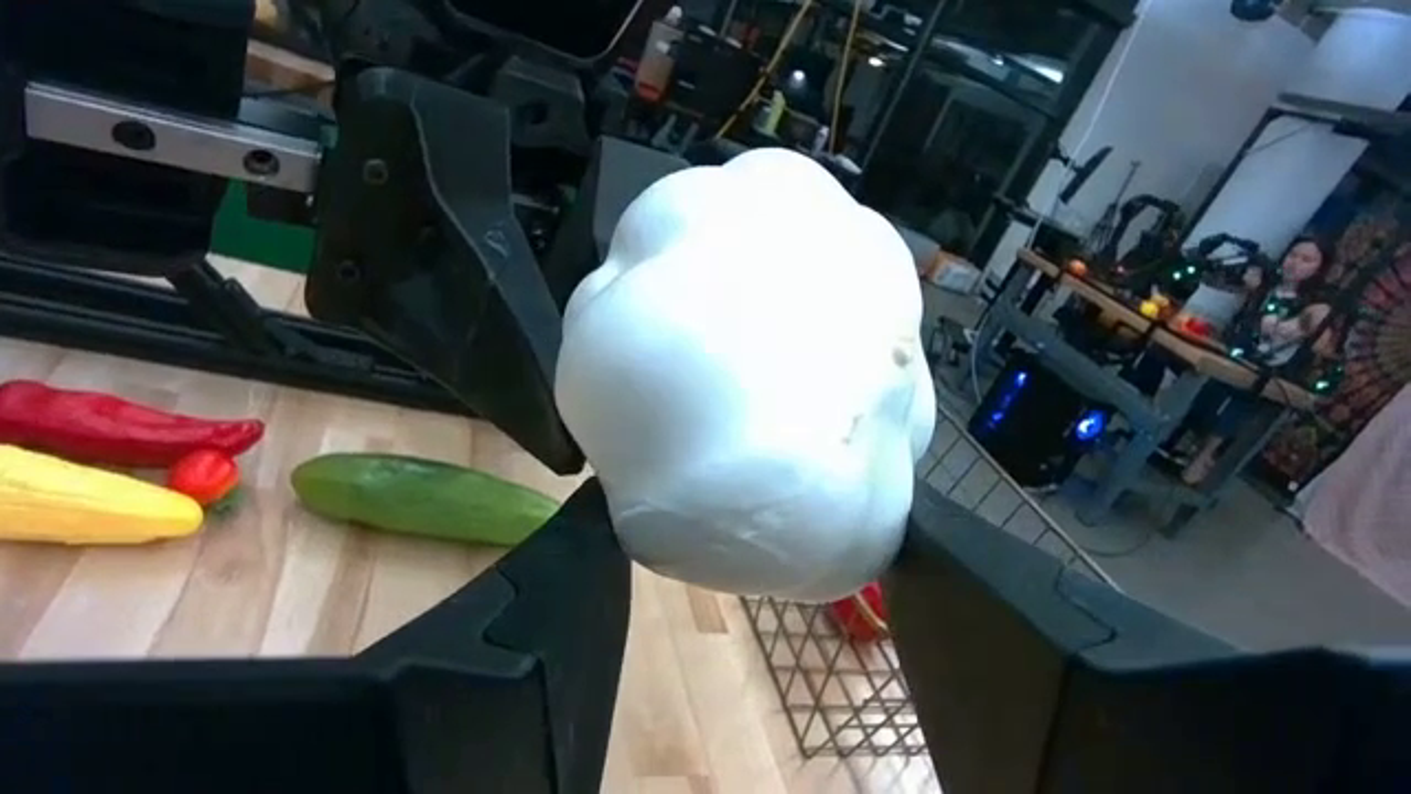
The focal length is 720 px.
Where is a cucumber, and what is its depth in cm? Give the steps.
Pixel: (404, 495)
Opposite edges: (418, 535), (429, 461)
Apparent size = sqrt((429 - 418)^2 + (535 - 461)^2) = 75 px
Actual size ≈ 4.4 cm
Depth = focal length * actual size / apparent size = 720 * 4.4 / 75 = 42.2 cm
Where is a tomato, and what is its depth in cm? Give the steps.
Pixel: (203, 475)
Opposite edges: (185, 457), (224, 496)
Apparent size = sqrt((224 - 185)^2 + (496 - 457)^2) = 55 px
Actual size ≈ 2.9 cm
Depth = focal length * actual size / apparent size = 720 * 2.9 / 55 = 38.0 cm
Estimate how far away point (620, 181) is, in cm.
16.7
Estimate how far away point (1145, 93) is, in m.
4.58
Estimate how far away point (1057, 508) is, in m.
3.08
